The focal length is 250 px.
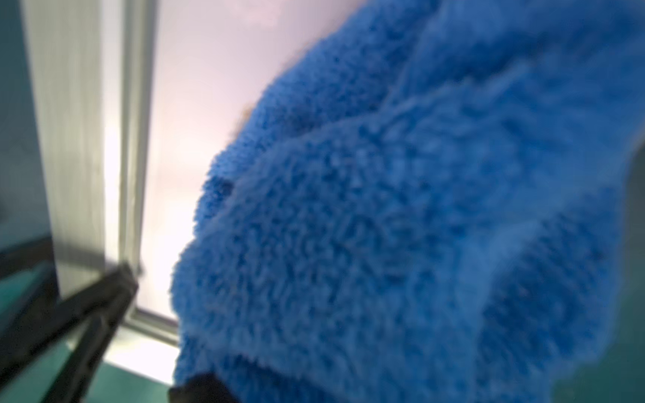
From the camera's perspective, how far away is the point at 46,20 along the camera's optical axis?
0.205 feet

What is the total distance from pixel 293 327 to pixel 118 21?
0.278 feet

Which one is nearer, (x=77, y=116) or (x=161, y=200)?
(x=77, y=116)

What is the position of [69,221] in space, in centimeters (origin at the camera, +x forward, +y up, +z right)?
(8.9, -0.7, -9.6)

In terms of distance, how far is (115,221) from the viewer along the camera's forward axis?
0.088 meters

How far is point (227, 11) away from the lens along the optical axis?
2.59 inches

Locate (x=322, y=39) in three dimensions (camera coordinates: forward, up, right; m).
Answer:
(0.062, 0.037, 0.000)

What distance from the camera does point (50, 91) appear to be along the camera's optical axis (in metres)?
0.069

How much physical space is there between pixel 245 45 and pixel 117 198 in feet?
0.216

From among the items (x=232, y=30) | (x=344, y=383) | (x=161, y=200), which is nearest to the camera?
(x=344, y=383)

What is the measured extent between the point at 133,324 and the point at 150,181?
74 millimetres

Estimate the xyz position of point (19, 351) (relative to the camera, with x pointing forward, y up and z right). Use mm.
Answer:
(67, -41, -88)

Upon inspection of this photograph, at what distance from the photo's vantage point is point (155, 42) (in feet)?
0.230

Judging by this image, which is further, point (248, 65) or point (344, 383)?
point (248, 65)

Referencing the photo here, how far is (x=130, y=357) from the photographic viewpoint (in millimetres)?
125

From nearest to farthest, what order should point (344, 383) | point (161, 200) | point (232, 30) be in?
point (344, 383), point (232, 30), point (161, 200)

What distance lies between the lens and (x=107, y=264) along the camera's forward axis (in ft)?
0.319

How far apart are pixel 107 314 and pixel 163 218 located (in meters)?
0.038

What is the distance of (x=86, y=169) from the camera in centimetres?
7.9

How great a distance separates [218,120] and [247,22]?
0.088 ft

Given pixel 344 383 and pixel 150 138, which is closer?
pixel 344 383

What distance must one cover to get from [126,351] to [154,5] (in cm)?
14.7

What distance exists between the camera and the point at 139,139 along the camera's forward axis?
80mm
